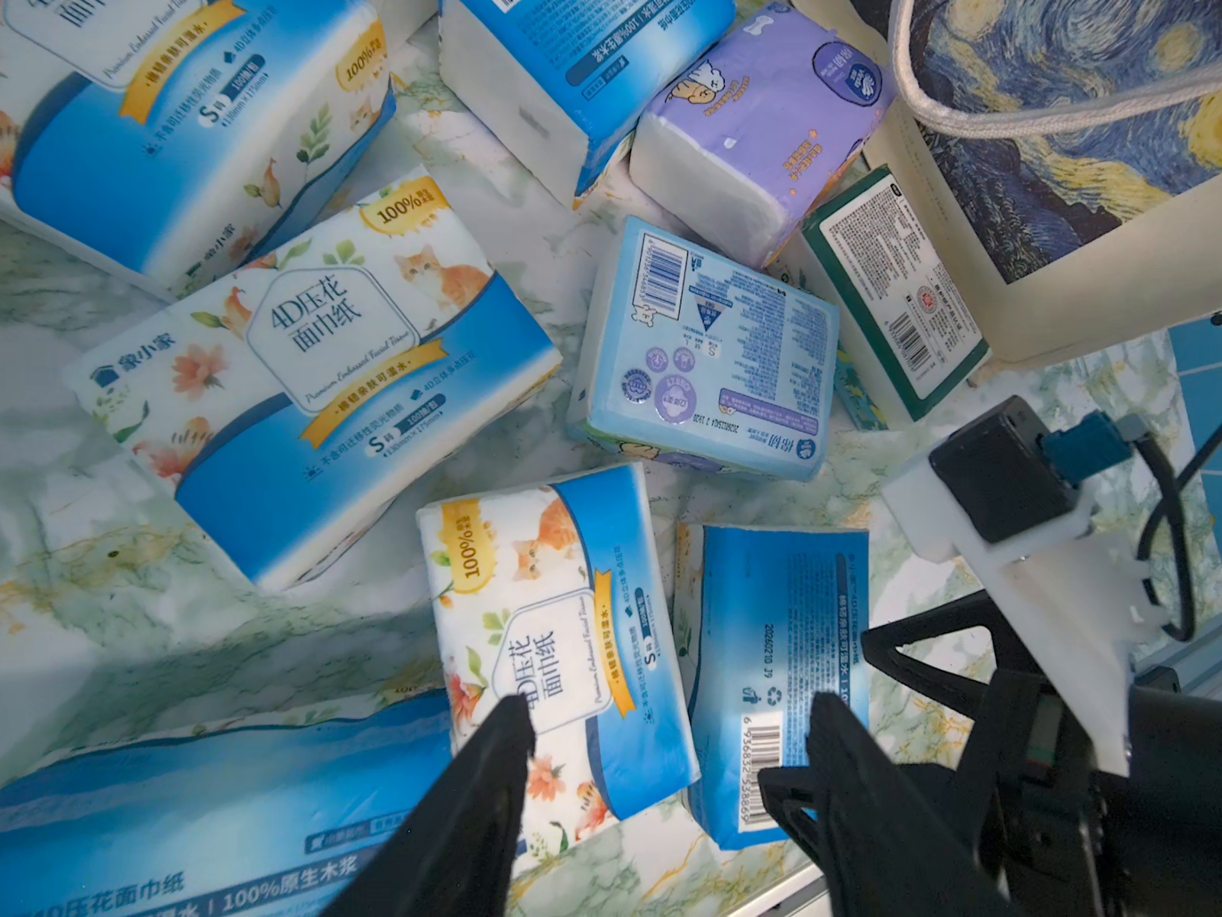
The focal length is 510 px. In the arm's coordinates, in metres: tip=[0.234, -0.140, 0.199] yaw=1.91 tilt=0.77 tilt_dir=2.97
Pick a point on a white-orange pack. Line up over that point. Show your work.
White-orange pack: at (554, 634)
Spot straight below the gripper: (531, 624)
Offset right in the picture ~ 0.009 m
Offset up in the picture ~ -0.004 m
Picture right, in the arm's axes = (cos(yaw), sin(yaw)) = (cos(1.91), sin(1.91)) = (-0.333, 0.943)
Picture up, in the arm's axes = (-sin(yaw), cos(yaw)) = (-0.943, -0.333)
Move = offset right * picture right + offset up * picture up = 0.009 * (-0.333, 0.943) + (-0.004) * (-0.943, -0.333) = (0.001, 0.010) m
Target = tip + move = (0.234, -0.140) + (0.001, 0.010) = (0.235, -0.130) m
Distance to move = sqrt(0.001**2 + 0.010**2) = 0.010 m
Lined up already (within 0.02 m)? 0.010 < 0.02, so yes
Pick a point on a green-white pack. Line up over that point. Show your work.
Green-white pack: at (897, 294)
Spot straight below the gripper: (531, 624)
Offset right in the picture ~ 0.218 m
Offset up in the picture ~ 0.170 m
Picture right, in the arm's axes = (cos(yaw), sin(yaw)) = (cos(1.91), sin(1.91)) = (-0.333, 0.943)
Picture up, in the arm's axes = (-sin(yaw), cos(yaw)) = (-0.943, -0.333)
Move = offset right * picture right + offset up * picture up = 0.218 * (-0.333, 0.943) + 0.170 * (-0.943, -0.333) = (-0.233, 0.149) m
Target = tip + move = (0.234, -0.140) + (-0.233, 0.149) = (0.001, 0.009) m
Distance to move = sqrt((-0.233)**2 + 0.149**2) = 0.277 m
Lined up already (within 0.02 m)? 0.277 >= 0.02, so no
